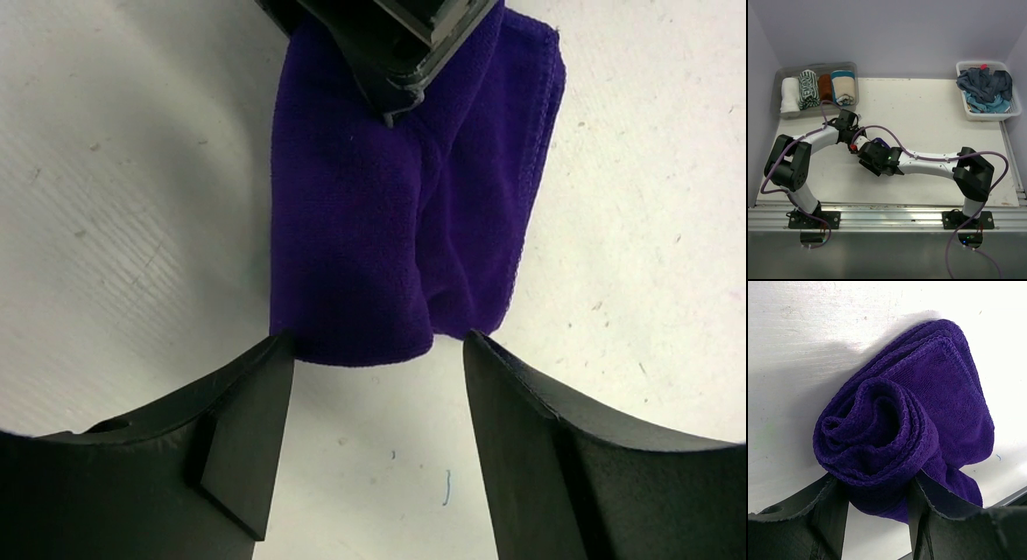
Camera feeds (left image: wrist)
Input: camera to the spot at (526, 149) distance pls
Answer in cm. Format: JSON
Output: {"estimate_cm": 19.2}
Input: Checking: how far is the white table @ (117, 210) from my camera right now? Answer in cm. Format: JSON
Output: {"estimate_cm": 16.8}
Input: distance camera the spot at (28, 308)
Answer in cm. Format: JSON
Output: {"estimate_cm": 16.7}
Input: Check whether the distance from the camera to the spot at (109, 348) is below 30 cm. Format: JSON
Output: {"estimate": true}
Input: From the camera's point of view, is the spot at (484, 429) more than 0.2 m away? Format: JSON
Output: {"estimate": false}
